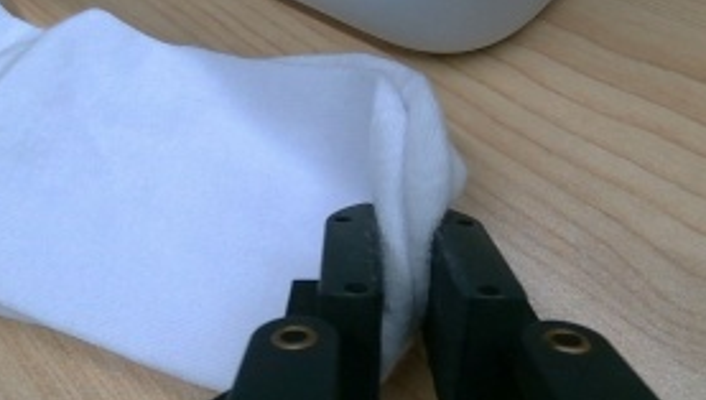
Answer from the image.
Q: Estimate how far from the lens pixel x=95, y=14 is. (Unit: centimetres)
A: Roughly 17.4 cm from the viewpoint.
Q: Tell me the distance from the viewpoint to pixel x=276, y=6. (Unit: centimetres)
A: Pixel x=276, y=6 sits about 17.9 cm away.
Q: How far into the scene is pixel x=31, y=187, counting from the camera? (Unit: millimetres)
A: Looks like 139 mm.
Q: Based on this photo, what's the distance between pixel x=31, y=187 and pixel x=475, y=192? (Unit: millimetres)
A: That's roughly 110 mm.
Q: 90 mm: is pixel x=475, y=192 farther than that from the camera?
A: Yes
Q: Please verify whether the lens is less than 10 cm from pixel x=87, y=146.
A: No
